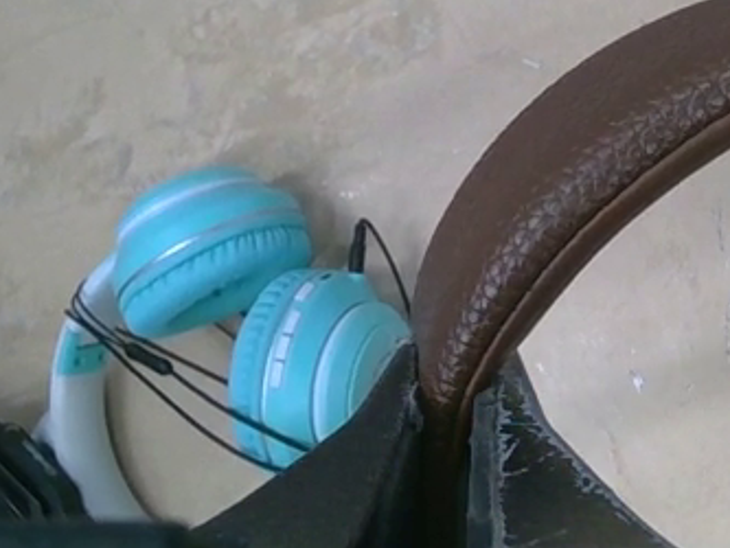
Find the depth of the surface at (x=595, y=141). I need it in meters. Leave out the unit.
0.107

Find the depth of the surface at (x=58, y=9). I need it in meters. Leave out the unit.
0.541

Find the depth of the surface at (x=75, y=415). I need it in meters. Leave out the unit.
0.476

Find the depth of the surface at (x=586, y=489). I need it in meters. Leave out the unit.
0.087

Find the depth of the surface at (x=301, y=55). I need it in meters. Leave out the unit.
0.475

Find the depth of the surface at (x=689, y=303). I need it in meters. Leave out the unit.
0.387

